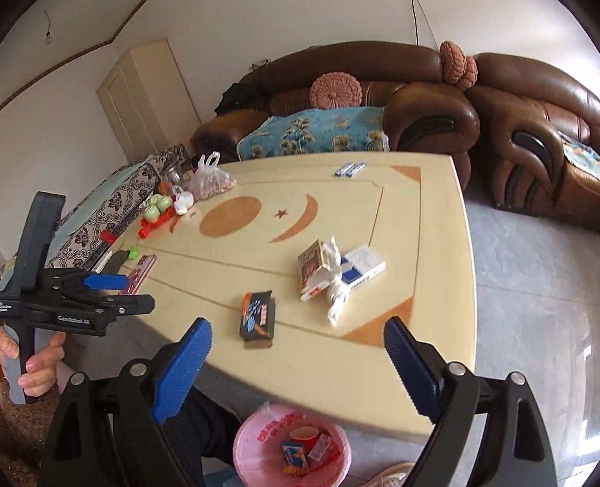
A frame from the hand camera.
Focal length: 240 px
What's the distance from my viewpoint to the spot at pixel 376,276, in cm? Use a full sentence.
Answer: From where the picture was taken, the spot at pixel 376,276 is about 41.4cm away.
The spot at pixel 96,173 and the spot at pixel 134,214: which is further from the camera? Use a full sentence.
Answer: Comparing the spot at pixel 96,173 with the spot at pixel 134,214, the object at greater depth is the spot at pixel 96,173.
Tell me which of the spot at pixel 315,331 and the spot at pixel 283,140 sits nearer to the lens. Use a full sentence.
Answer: Of the spot at pixel 315,331 and the spot at pixel 283,140, nearest the camera position is the spot at pixel 315,331.
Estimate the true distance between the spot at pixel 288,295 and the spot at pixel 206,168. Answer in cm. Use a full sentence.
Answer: The straight-line distance between the spot at pixel 288,295 and the spot at pixel 206,168 is 61.0cm.
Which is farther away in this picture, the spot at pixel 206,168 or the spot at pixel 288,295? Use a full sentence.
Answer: Between the spot at pixel 206,168 and the spot at pixel 288,295, the more distant from the lens is the spot at pixel 206,168.
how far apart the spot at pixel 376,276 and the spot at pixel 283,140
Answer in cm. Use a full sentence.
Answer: distance from the spot at pixel 376,276 to the spot at pixel 283,140 is roughly 115.8cm
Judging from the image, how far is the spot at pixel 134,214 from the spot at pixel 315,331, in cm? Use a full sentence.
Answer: The direct distance between the spot at pixel 134,214 and the spot at pixel 315,331 works out to 194.2cm.
